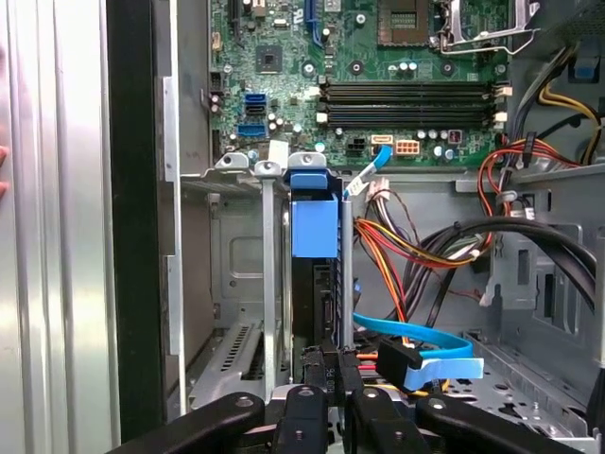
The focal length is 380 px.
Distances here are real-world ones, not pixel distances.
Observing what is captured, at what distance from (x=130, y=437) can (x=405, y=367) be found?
0.397 ft

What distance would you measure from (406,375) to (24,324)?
1.155ft

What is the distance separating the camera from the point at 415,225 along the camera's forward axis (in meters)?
0.323

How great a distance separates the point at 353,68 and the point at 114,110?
0.211 meters

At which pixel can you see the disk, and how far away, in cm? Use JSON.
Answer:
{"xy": [314, 285], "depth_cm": 17.7}

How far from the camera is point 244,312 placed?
0.328m

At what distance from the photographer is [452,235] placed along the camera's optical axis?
0.271 metres

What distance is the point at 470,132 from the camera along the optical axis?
308 millimetres

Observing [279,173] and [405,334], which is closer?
[279,173]

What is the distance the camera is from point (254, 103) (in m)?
0.301

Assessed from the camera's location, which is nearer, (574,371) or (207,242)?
(574,371)

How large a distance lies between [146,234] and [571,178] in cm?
25.0

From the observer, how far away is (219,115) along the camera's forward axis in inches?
11.99

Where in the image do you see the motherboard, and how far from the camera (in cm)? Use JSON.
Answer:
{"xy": [378, 77], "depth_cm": 30.5}

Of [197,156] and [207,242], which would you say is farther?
[207,242]

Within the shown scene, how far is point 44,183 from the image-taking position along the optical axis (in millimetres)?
327

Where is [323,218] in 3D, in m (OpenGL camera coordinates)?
(0.010, 0.006, -0.171)

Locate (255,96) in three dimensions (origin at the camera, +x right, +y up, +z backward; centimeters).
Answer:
(-3.8, 10.9, -30.1)

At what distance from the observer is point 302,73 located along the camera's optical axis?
1.000 ft
